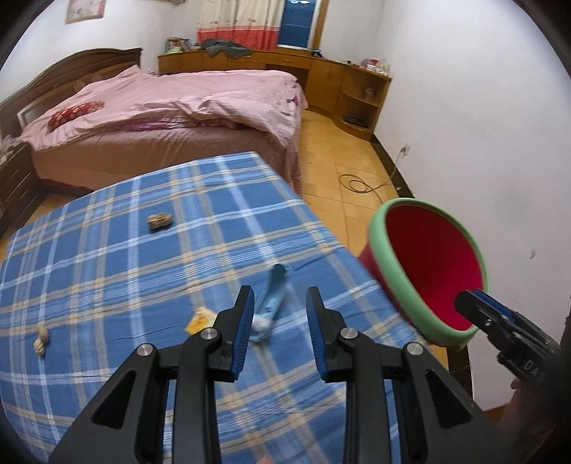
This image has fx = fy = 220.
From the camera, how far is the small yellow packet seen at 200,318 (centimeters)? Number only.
16
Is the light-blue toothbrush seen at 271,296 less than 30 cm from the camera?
yes
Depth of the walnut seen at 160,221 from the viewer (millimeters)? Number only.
237
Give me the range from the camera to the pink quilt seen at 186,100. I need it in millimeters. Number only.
716
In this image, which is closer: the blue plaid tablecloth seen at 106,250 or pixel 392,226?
blue plaid tablecloth seen at 106,250
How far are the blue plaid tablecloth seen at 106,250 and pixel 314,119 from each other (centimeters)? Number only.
267
